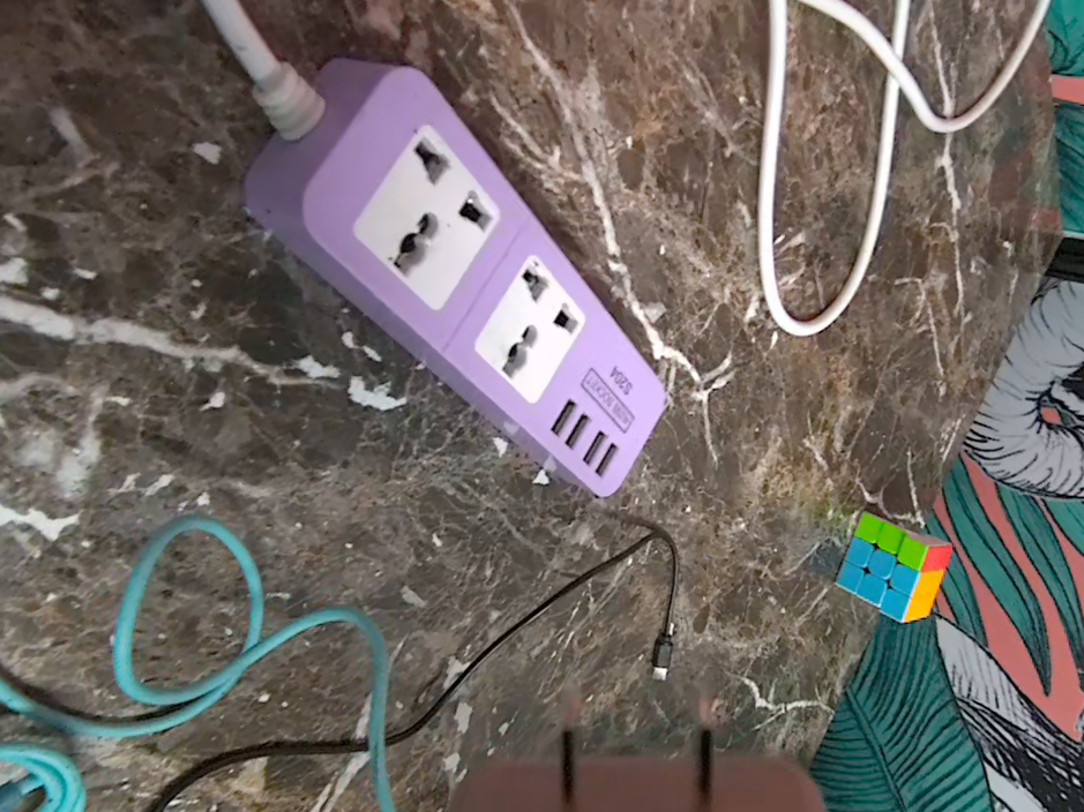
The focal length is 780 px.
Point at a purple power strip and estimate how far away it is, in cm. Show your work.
Pixel: (418, 234)
Edges: (409, 348), (529, 208)
Size in the image = √((529 - 409)² + (348 - 208)²) = 184 px
Actual size ≈ 5.2 cm
Distance = focal length × actual size / size in the image = 780 × 5.2 / 184 = 22.0 cm
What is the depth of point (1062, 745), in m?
0.658
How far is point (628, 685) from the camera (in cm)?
41.6
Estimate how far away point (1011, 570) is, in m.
0.732
